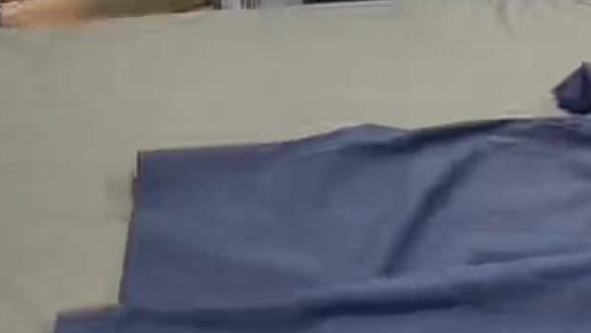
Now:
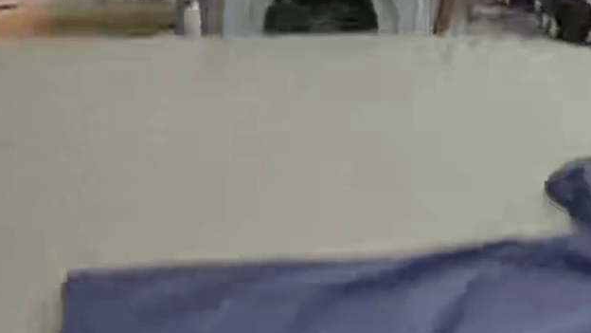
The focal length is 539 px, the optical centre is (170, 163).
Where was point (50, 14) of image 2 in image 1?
[86, 0]
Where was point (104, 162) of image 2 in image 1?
[133, 140]
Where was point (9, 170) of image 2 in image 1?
[32, 153]
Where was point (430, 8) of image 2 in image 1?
out of view
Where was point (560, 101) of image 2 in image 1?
out of view
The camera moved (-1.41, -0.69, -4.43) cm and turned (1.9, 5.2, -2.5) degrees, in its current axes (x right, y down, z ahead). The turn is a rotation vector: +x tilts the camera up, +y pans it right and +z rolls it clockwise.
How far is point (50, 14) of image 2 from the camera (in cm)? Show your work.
Match in image 1: (86, 0)
Lens distortion: too large to triangulate
Estimated depth ≈ 193.0 cm
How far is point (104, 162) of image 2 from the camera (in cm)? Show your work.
Match in image 1: (133, 140)
Lens distortion: small
With the camera's turn undone = (133, 140) rotated by (-1.9, -5.2, 2.5) degrees = (84, 155)
Disparity in x = 84 - 104 = -20 px
Pixels from centre = 84 - 170 = -86 px
Depth = (focal length × move right - pixels from centre × move ahead) / disparity = (539 × (-1.41) - (-86) × (-4.43)) / (-20) = (-759.99 - 380.98) / (-20) = -1140.97 / (-20) = 57.0 cm
